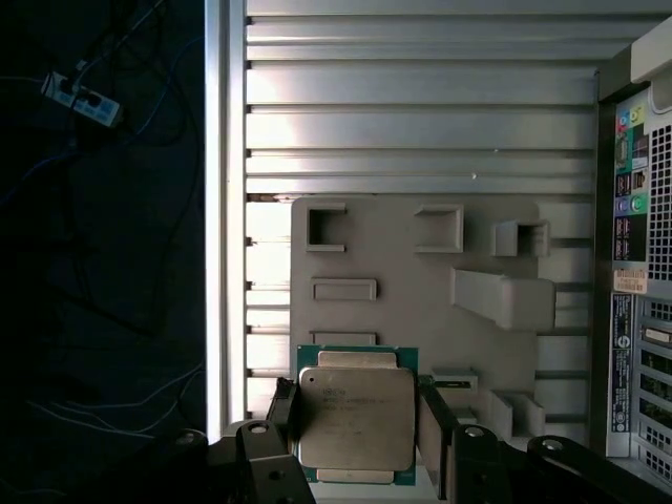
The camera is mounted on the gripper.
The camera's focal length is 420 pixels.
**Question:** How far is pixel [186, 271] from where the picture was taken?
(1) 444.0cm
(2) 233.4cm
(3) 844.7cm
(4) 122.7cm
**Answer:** 4

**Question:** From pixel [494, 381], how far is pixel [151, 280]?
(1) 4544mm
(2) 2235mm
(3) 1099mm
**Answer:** 3

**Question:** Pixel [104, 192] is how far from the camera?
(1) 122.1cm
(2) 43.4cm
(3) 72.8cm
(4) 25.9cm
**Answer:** 1

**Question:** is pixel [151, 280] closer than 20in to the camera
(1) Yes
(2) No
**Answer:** 2

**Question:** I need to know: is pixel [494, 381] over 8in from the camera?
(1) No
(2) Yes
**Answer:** 2

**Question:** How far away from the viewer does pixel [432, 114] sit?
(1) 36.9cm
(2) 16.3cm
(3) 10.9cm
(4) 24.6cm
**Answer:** 1

